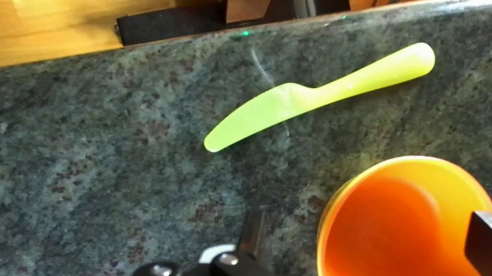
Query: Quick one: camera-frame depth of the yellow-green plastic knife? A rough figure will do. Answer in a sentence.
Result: The yellow-green plastic knife is at a depth of 251 mm.
